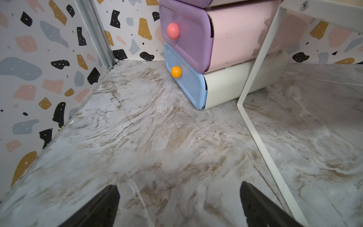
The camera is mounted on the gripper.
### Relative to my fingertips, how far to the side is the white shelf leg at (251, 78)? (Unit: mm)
128 mm to the right.

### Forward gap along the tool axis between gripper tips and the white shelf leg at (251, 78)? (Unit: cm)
~16.8 cm.

